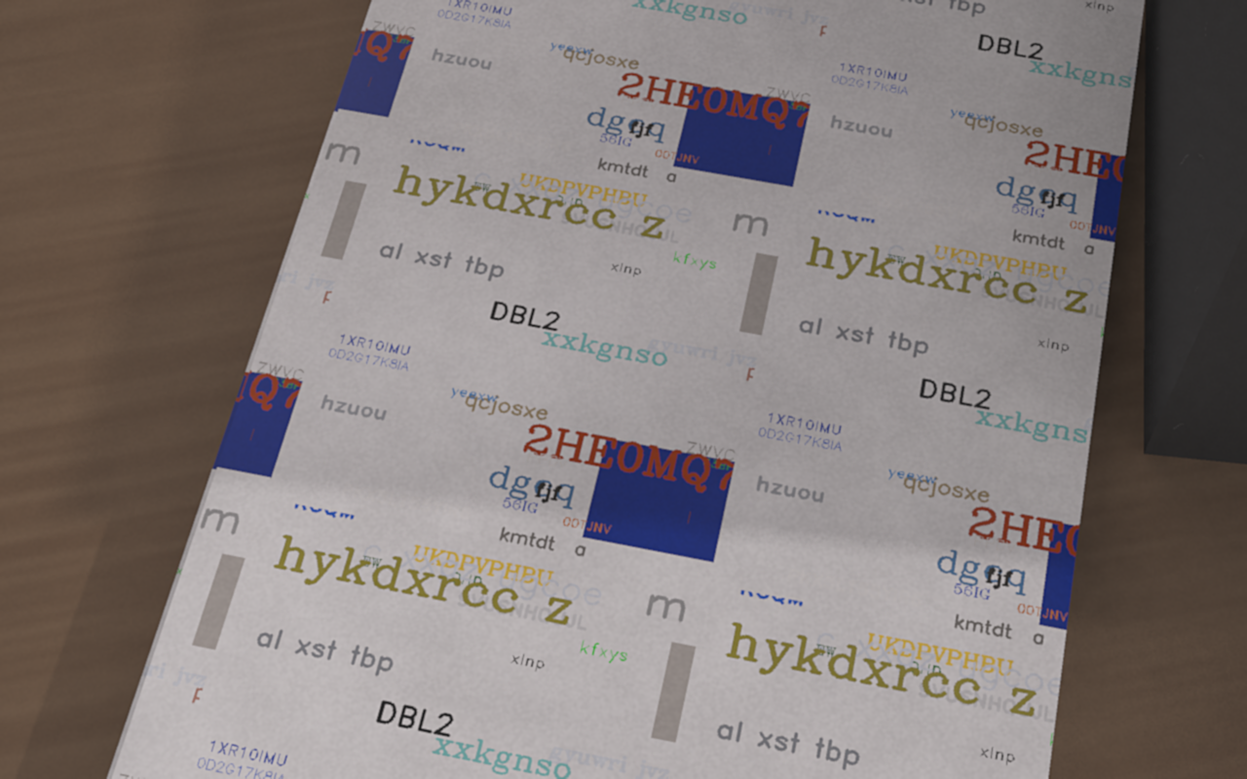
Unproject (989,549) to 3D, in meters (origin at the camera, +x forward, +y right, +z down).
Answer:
(0.336, 0.057, 0.025)

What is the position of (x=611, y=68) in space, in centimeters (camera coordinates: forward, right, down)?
(38.1, -0.2, -5.7)

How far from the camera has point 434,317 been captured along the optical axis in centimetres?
35.7

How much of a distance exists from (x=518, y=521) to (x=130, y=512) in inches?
2.63

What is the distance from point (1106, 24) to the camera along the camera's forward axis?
1.264 feet

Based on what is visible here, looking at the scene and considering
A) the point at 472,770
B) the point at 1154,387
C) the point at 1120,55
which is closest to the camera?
the point at 472,770

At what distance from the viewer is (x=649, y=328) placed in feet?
1.167

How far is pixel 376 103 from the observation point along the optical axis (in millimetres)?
378

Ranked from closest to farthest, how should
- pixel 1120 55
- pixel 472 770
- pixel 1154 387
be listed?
pixel 472 770 < pixel 1154 387 < pixel 1120 55

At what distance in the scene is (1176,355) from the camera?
339mm

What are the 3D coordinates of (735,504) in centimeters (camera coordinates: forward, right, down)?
(34.0, 1.8, 1.8)

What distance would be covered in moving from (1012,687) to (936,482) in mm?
36

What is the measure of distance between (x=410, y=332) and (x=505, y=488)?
0.033 m

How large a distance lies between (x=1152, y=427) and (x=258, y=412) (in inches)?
5.76

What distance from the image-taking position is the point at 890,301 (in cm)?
35.8

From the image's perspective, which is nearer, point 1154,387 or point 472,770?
point 472,770

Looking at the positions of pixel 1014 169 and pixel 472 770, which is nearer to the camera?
pixel 472 770

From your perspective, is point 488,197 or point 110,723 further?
point 488,197

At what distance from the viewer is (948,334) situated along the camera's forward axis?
1.164 ft

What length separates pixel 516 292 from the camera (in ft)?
1.179

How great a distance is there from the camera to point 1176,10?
370 millimetres

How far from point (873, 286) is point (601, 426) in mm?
52

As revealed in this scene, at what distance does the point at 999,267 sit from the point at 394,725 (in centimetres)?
12.7
